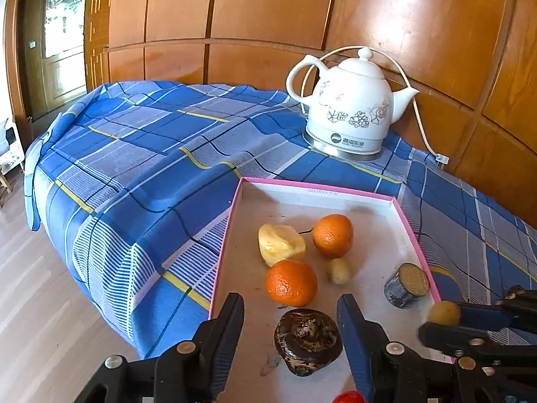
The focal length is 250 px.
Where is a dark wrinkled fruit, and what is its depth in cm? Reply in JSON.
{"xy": [308, 340], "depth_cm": 15.5}
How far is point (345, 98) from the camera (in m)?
0.348
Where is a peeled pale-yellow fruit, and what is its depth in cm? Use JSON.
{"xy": [281, 242], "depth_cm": 20.9}
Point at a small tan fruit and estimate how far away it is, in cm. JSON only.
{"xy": [340, 273], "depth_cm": 20.9}
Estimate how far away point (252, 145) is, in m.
0.370
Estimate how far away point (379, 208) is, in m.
0.295
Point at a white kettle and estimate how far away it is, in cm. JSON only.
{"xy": [353, 105], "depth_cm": 34.9}
